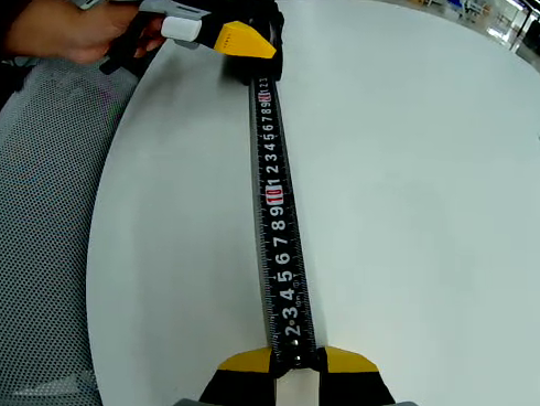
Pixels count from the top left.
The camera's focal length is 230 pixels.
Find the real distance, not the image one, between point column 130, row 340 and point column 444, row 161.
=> Estimated: 281 millimeters.
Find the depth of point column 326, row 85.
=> 193 millimeters from the camera.
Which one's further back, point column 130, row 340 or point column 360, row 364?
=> I think point column 130, row 340.
